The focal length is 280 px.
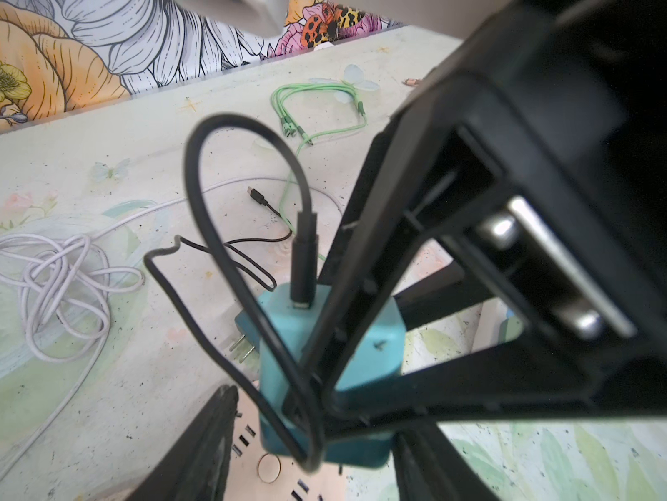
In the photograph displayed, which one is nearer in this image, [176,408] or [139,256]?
[176,408]

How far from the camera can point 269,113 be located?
405 millimetres

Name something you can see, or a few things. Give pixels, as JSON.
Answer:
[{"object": "green cable", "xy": [312, 103]}, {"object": "tangled white cable", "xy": [52, 294]}, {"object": "plug", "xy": [369, 347]}, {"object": "black cable", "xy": [194, 174]}]

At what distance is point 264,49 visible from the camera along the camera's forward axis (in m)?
0.498

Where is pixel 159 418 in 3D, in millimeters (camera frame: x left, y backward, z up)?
(134, -209, -120)

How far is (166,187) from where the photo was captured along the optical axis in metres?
0.316

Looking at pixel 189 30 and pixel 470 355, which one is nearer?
pixel 470 355

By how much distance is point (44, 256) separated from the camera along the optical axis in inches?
9.91

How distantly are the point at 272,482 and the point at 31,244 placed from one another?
0.311m

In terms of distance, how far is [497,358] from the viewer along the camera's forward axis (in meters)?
0.067

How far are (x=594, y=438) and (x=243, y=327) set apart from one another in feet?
0.974

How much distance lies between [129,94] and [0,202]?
0.234 meters

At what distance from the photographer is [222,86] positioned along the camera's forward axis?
42.5 centimetres

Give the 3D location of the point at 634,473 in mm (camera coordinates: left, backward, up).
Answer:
(-230, -241, -160)

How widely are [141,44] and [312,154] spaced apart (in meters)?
0.300

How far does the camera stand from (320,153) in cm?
37.6

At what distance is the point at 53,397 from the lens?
205 mm

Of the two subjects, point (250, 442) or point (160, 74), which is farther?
point (160, 74)
